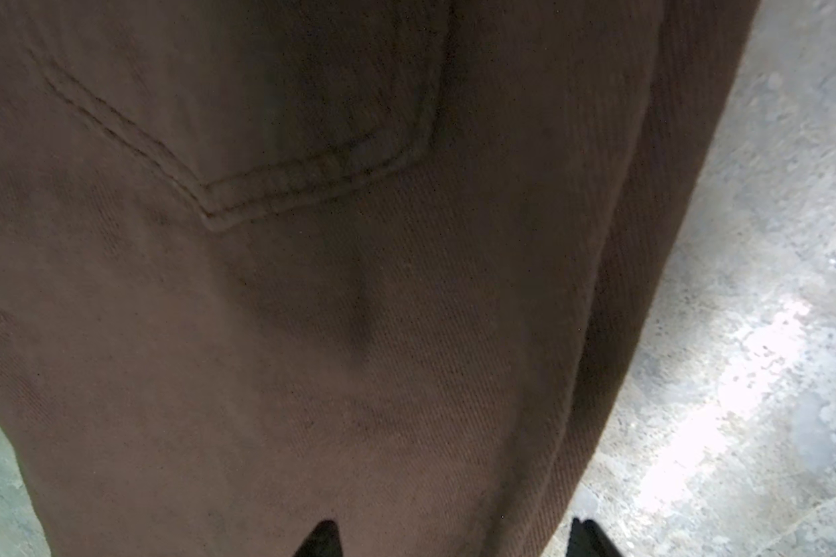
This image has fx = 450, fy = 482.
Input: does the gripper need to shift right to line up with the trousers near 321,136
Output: no
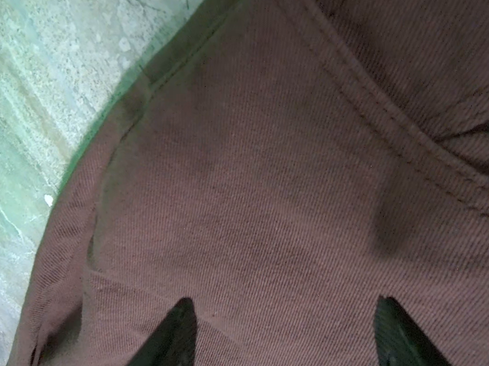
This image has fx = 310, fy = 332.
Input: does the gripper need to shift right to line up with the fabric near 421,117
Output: yes
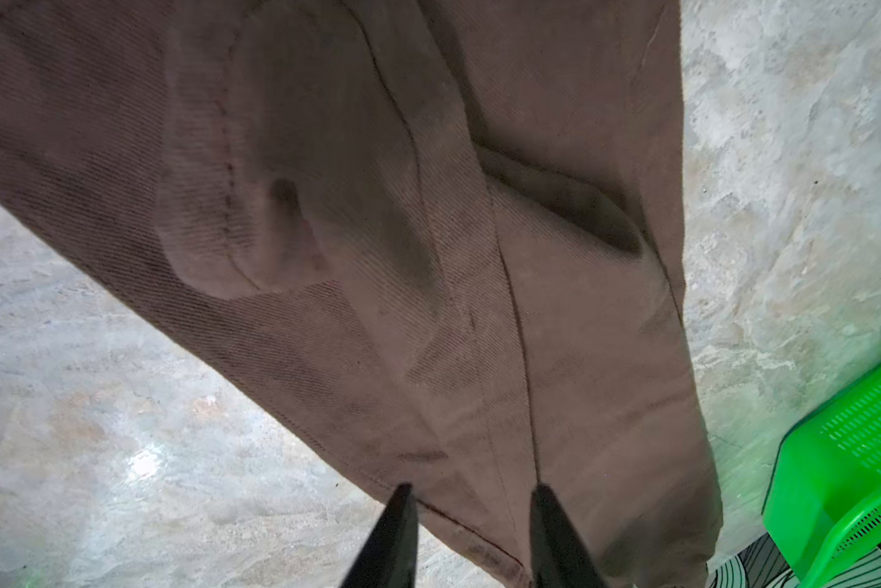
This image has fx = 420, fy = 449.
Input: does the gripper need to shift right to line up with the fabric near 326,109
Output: no
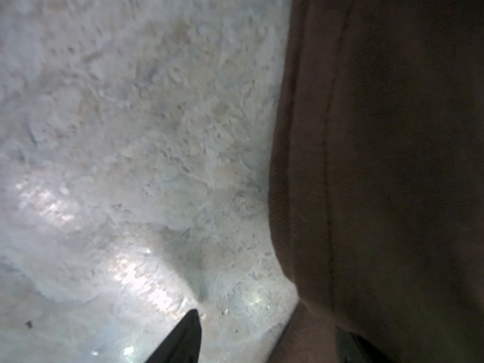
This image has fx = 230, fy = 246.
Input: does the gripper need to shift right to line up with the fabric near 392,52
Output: yes
